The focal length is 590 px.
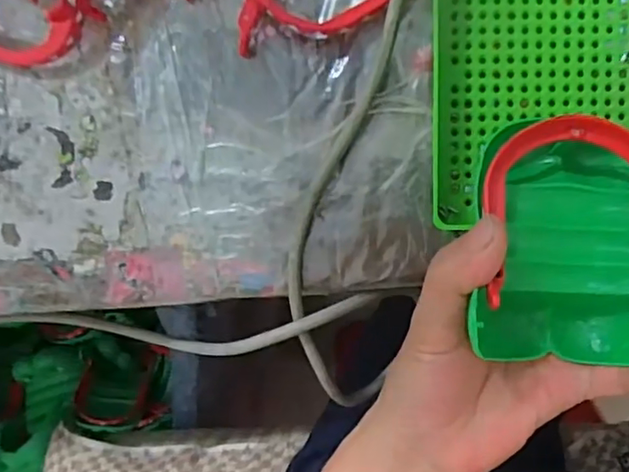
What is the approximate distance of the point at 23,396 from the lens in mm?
705

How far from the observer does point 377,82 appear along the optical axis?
0.300 m

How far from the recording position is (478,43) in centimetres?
29.3

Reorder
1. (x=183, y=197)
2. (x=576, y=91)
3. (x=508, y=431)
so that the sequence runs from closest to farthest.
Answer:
1. (x=508, y=431)
2. (x=576, y=91)
3. (x=183, y=197)

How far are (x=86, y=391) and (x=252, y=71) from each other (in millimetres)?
499

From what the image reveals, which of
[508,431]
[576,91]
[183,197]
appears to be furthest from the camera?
[183,197]

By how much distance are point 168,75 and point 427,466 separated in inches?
9.11

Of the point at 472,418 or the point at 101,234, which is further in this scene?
the point at 101,234

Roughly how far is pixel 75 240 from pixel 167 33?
4.58 inches

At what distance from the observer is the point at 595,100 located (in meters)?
0.285

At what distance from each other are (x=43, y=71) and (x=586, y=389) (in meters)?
0.305

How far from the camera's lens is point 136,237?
1.076ft

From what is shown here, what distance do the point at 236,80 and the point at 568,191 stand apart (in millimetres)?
175

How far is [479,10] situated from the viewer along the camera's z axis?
293 millimetres

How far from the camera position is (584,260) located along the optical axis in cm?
22.6

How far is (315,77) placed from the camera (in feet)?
1.025

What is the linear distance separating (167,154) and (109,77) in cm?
4.8

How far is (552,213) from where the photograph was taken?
0.232 meters

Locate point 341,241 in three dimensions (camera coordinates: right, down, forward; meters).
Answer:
(0.016, 0.004, 0.314)

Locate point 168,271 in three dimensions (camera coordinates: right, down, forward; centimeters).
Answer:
(-7.4, 2.0, 32.8)

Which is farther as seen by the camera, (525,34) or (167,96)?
(167,96)

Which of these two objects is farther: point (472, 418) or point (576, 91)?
point (576, 91)

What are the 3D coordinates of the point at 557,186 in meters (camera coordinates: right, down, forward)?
(0.102, -0.021, 0.236)
